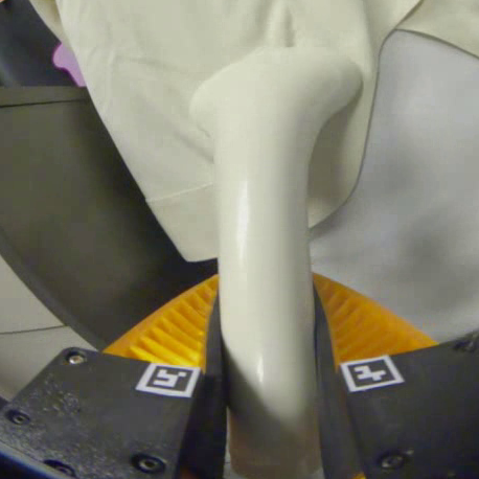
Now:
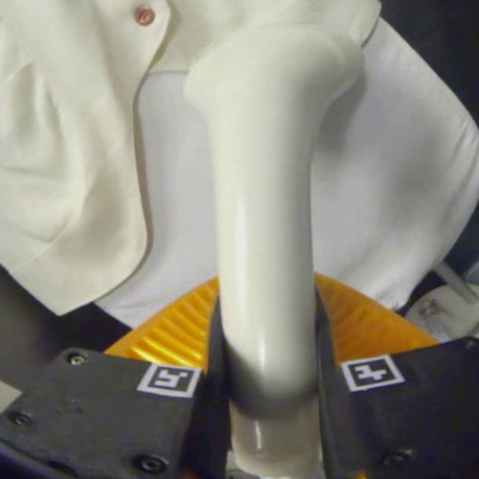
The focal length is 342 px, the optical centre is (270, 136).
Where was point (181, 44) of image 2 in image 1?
[428, 11]
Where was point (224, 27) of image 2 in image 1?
[468, 9]
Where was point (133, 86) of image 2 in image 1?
[381, 36]
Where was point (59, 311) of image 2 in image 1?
[192, 256]
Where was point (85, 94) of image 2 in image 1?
[333, 29]
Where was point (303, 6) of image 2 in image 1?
out of view
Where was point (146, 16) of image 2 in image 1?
out of view
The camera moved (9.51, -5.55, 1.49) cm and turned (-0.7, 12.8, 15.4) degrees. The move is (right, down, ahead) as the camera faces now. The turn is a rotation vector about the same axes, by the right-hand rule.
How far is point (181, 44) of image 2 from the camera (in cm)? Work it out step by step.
In image 1: (428, 11)
Lens distortion: too large to triangulate
Estimated depth ≈ 21.8 cm
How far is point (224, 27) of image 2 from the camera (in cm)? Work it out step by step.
In image 1: (468, 9)
Lens distortion: too large to triangulate
Estimated depth ≈ 21.7 cm
